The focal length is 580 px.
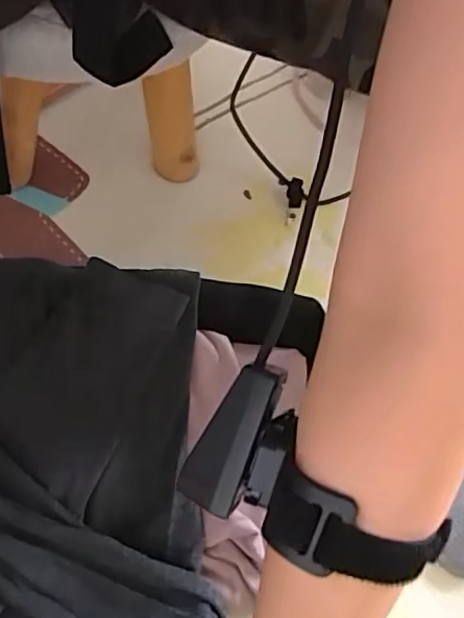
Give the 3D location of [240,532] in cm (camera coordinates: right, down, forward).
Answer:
(0.3, 15.7, 39.7)

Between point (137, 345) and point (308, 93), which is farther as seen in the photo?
point (308, 93)

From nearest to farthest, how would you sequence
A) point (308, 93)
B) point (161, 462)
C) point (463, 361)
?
point (463, 361) → point (161, 462) → point (308, 93)

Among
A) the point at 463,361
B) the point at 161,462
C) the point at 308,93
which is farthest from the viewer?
the point at 308,93

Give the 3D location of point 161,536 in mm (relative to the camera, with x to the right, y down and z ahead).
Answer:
(-51, 160, 389)

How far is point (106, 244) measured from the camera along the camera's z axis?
2.050 ft

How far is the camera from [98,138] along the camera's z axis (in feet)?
2.087

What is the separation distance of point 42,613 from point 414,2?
0.369m

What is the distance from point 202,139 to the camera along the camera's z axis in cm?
64.3

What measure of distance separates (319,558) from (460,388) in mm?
79

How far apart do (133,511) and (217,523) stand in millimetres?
59

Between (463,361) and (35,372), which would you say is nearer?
(463,361)

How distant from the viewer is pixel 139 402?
1.407ft

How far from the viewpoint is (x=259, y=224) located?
616mm

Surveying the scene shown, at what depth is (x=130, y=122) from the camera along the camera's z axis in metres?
0.633

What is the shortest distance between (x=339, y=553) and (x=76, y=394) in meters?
0.252

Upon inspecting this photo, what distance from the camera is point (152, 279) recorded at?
1.524ft

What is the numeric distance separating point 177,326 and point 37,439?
0.458 feet

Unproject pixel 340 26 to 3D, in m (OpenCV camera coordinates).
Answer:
(0.057, -0.161, 0.383)

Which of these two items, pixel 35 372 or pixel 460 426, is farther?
pixel 35 372

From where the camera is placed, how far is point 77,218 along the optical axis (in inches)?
24.91

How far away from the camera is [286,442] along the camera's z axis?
0.245 meters

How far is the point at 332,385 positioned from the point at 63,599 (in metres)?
0.260
